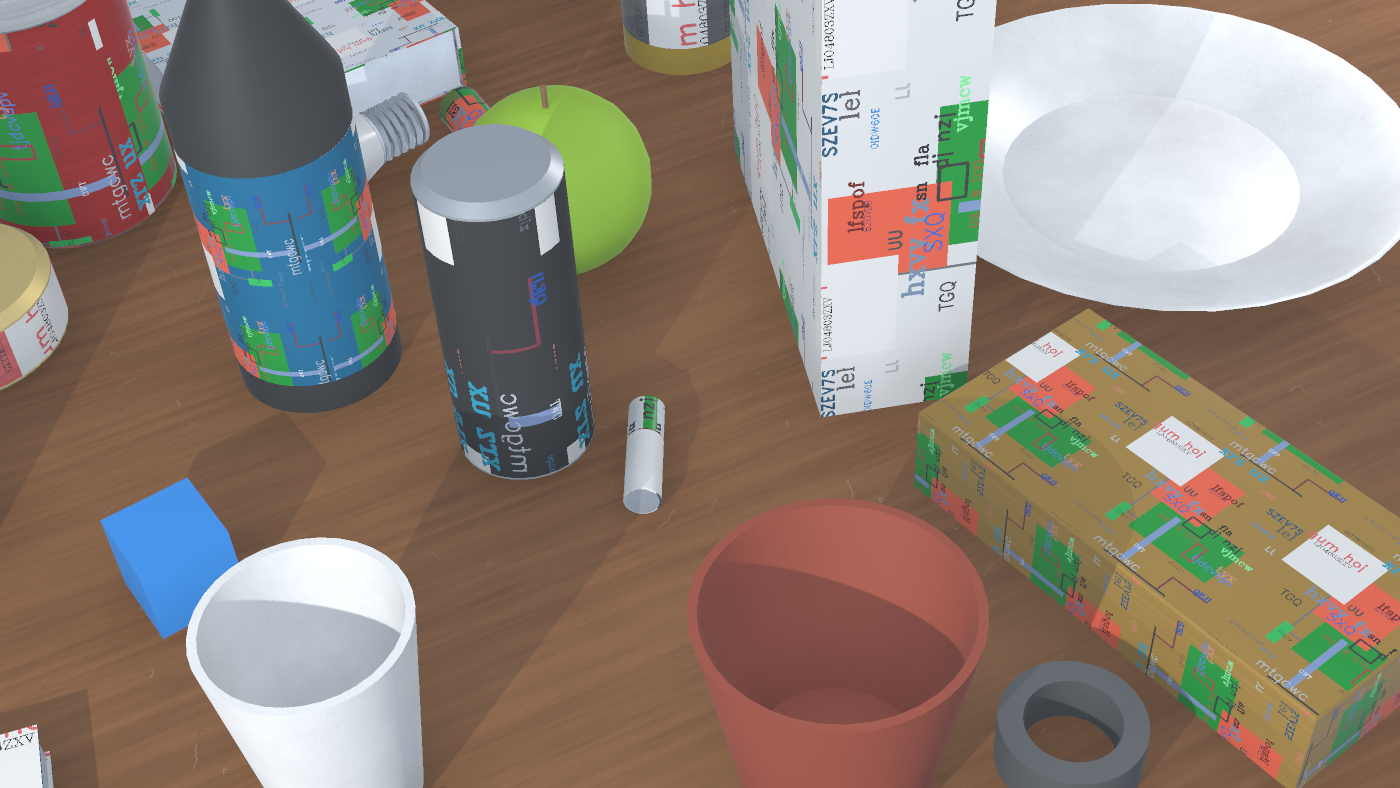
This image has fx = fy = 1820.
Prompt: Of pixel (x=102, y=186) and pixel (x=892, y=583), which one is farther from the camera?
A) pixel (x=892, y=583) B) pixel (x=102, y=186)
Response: B) pixel (x=102, y=186)

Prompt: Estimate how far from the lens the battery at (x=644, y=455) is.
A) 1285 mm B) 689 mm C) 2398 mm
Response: B) 689 mm

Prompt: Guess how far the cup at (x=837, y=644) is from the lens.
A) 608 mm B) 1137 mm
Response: A) 608 mm

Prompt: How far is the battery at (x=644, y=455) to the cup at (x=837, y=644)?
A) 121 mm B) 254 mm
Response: A) 121 mm

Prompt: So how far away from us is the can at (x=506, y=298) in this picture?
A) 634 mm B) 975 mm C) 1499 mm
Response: A) 634 mm

